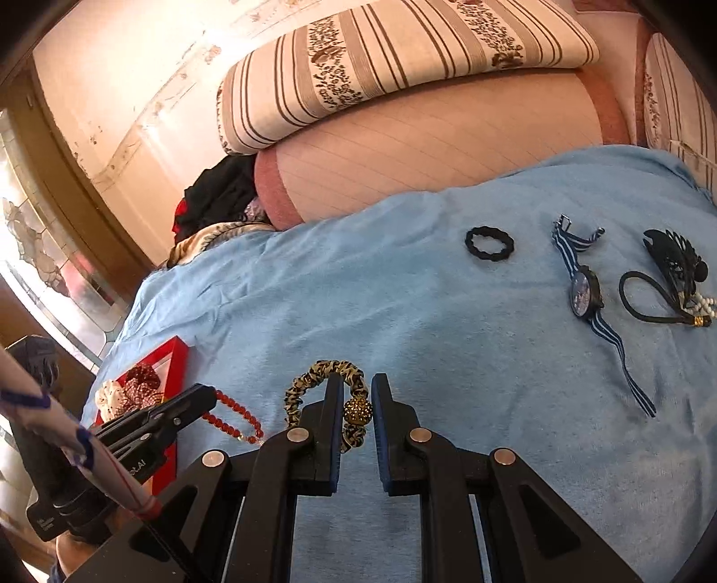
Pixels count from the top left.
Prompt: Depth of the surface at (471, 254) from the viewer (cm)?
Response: 26.3 cm

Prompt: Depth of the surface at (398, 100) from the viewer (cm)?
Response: 35.8 cm

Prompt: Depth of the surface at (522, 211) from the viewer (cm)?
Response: 27.9 cm

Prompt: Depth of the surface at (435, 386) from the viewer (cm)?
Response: 19.4 cm

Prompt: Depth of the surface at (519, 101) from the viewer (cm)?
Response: 29.4 cm

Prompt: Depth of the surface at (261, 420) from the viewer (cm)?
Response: 23.7 cm

